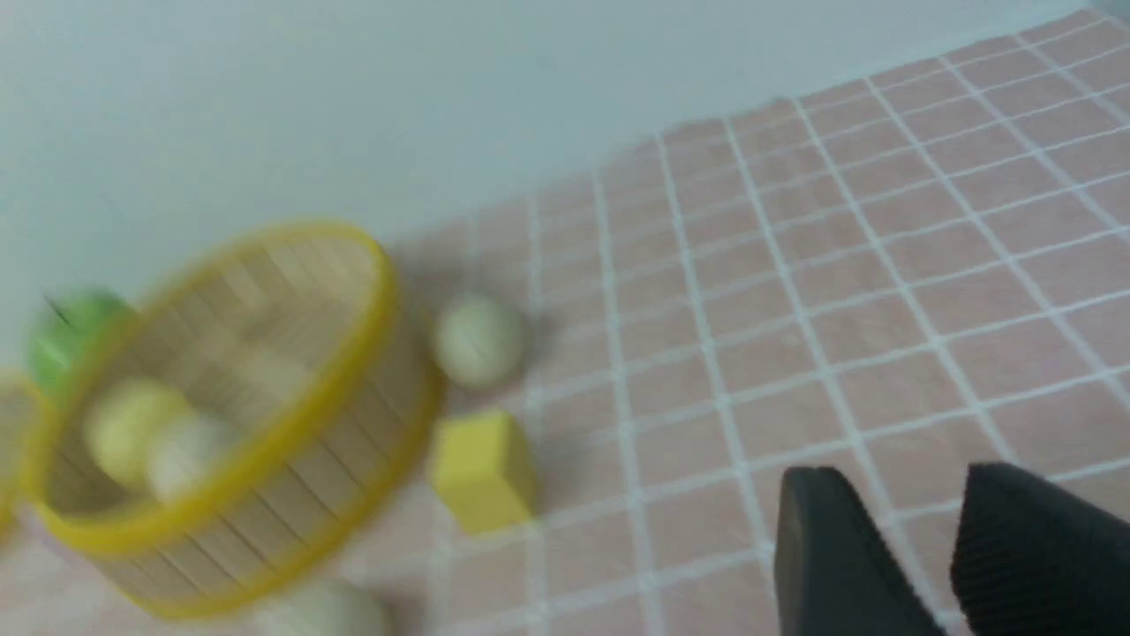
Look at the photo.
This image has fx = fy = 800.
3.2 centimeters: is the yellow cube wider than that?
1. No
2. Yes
2. Yes
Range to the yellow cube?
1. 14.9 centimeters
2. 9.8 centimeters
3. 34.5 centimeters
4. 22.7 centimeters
3. 34.5 centimeters
